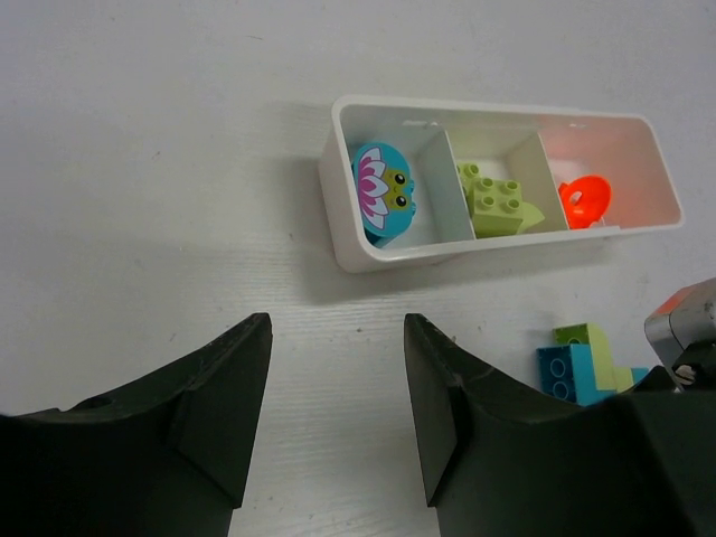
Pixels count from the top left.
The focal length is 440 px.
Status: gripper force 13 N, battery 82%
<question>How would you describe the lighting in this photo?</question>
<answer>The lighting is dim and fairly soft, with faint shadows on the surface.</answer>
<question>The loose teal brick at pixel <564, 374> — depth? Answer in cm. No need to be exact. Leave out the unit.</question>
<answer>30</answer>
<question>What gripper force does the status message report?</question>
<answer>13 N</answer>
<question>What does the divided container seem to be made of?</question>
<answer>White plastic</answer>
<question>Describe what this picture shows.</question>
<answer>Two dark gripper fingers reach over a pale surface toward a white three-compartment bin holding colourful toy pieces, with more toy bricks lying at the right.</answer>
<question>Can you tell me which is farther away, the yellow-green brick at pixel <593, 348> or the point at <641, 448>?</question>
<answer>yellow-green brick at pixel <593, 348></answer>
